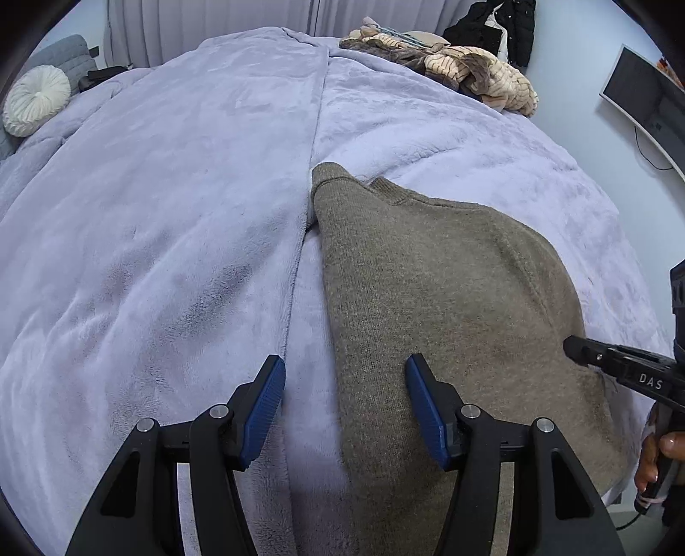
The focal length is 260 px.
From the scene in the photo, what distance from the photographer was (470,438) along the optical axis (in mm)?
63

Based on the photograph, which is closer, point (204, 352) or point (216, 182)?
point (204, 352)

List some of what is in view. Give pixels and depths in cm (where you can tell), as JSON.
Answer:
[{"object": "round white cushion", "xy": [37, 101]}, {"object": "monitor", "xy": [651, 99]}, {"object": "olive-brown knit sweater", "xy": [450, 300], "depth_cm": 14.0}, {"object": "lavender bed cover", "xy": [171, 214], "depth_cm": 19.1}]

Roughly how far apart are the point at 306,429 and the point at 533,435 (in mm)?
115

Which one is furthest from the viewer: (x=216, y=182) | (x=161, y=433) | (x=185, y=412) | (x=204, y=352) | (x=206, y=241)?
(x=216, y=182)

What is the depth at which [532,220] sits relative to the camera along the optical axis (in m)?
0.274

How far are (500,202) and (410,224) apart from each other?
0.193m

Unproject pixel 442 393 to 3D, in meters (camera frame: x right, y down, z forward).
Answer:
(0.035, 0.037, 0.087)

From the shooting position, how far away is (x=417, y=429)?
0.327 ft

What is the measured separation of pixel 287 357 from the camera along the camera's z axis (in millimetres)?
155

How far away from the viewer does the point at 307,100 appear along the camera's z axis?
331 millimetres

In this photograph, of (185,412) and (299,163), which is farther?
(299,163)

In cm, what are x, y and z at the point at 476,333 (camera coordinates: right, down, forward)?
(7.4, 2.3, 13.4)

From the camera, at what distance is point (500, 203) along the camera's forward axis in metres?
0.278

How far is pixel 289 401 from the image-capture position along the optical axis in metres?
0.141

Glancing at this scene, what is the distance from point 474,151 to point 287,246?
32.8 cm

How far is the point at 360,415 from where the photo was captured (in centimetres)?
10.8

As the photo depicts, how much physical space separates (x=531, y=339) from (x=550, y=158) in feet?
1.619
